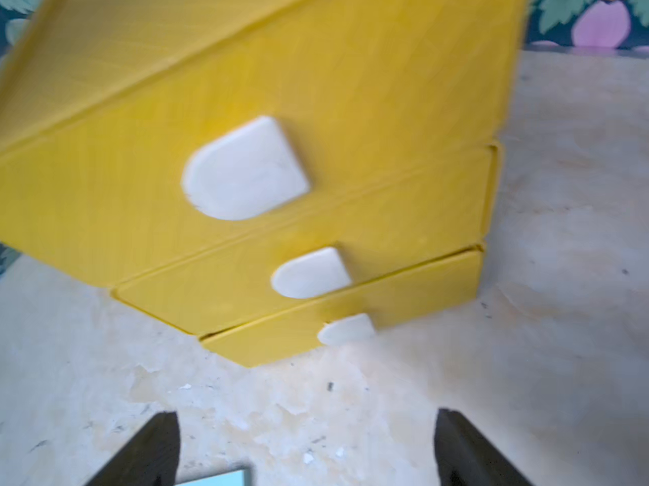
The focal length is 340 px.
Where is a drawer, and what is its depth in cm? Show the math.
Location: (435, 285)
Edges: (223, 355), (480, 271)
Size in pixels = sqrt((480 - 223)^2 + (355 - 271)^2) = 270 px
Actual size: about 17.6 cm
Depth = focal length * actual size / size in pixels = 340 * 17.6 / 270 = 22.2 cm
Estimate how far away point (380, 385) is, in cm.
24.1
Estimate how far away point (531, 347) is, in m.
0.222
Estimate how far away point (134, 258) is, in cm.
14.1
